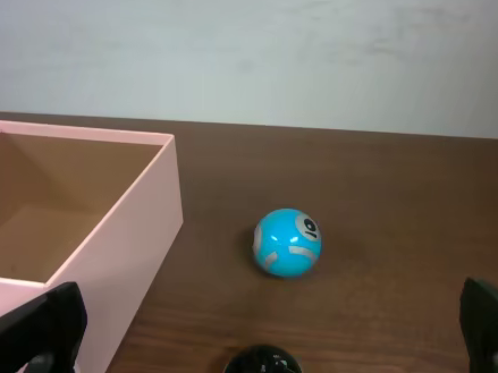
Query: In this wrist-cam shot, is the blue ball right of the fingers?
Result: yes
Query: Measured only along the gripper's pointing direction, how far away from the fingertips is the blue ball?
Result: about 7 in
